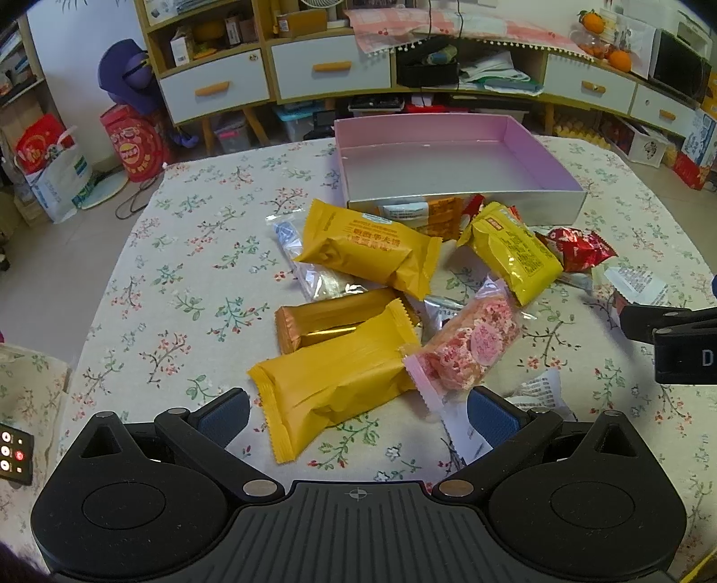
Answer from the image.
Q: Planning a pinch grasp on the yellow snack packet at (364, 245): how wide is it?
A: Roughly 48 mm.
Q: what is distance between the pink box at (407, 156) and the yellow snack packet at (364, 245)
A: Roughly 218 mm.
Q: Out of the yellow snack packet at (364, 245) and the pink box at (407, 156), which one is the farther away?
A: The pink box.
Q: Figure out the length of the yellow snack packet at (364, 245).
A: Roughly 110 mm.
